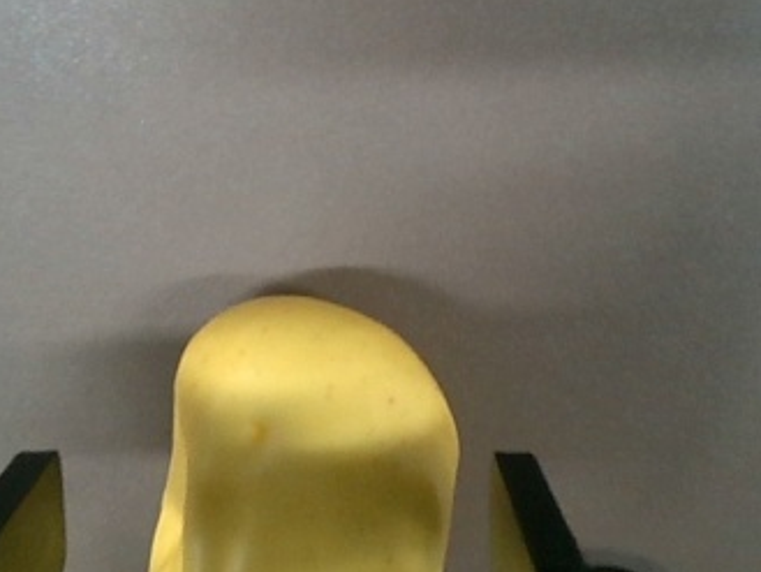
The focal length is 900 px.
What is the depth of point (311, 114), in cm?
18.1
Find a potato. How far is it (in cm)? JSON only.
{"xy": [301, 524], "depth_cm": 15.5}
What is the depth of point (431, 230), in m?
0.185
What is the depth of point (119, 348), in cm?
19.5
